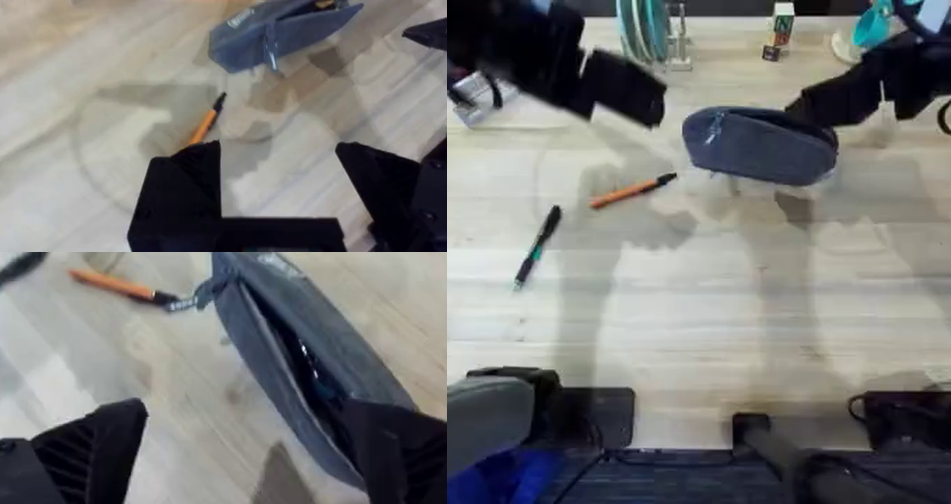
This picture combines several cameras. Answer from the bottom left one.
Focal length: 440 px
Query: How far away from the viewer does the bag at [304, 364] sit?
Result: ~11.6 inches
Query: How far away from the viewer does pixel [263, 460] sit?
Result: ~14.6 inches
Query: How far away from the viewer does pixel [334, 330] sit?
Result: ~12.1 inches
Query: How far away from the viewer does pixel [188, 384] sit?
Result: ~16.2 inches
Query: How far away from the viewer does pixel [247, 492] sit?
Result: ~14.6 inches
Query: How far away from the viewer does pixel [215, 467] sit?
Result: ~15.2 inches
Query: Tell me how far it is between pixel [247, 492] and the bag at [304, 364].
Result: ~5.3 inches
